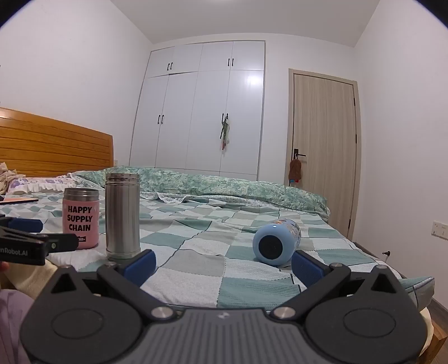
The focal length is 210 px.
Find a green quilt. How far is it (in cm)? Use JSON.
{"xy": [224, 185], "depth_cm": 120.2}
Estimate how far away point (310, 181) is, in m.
2.191
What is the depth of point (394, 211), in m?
1.354
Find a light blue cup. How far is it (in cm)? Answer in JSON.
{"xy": [276, 242], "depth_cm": 35.3}
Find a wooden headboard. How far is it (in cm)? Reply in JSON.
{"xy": [53, 151], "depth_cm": 129.7}
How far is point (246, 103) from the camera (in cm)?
226.6
